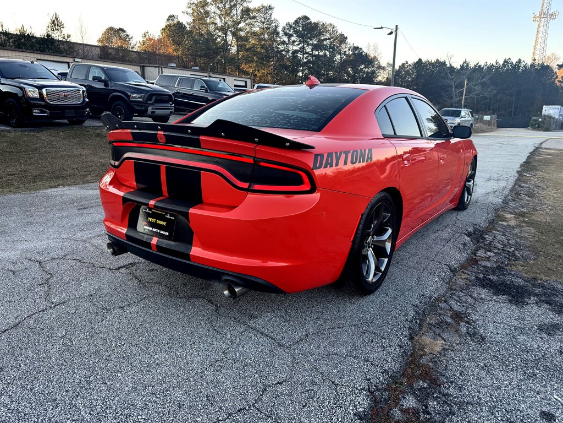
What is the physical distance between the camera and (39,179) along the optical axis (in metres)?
6.88

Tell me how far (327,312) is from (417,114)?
224cm

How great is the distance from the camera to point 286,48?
6022cm

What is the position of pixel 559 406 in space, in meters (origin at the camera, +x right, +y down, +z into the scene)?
(1.37, 0.96, 1.94)

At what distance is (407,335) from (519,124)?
6704 centimetres

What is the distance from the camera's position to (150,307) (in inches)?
106

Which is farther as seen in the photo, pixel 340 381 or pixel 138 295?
pixel 138 295

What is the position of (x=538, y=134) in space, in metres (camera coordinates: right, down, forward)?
(21.86, -6.57, 33.41)

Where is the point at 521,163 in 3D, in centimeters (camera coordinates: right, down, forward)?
(678, -134, 1110)

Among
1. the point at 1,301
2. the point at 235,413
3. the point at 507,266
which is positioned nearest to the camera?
the point at 235,413

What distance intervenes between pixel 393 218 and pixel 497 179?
21.0 feet

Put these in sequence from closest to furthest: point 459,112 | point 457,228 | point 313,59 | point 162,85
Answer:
1. point 457,228
2. point 162,85
3. point 459,112
4. point 313,59

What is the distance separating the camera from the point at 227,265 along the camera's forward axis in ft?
7.47

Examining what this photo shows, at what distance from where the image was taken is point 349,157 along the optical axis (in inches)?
100.0

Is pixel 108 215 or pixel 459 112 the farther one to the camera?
pixel 459 112

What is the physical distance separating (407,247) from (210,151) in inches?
102

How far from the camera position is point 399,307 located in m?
2.85

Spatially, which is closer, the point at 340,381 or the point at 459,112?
the point at 340,381

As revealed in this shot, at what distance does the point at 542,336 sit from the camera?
254 centimetres

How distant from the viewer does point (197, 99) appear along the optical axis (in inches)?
618

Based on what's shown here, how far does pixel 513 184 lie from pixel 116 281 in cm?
759

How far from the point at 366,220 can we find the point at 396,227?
2.12ft

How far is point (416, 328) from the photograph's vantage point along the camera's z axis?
2586 mm
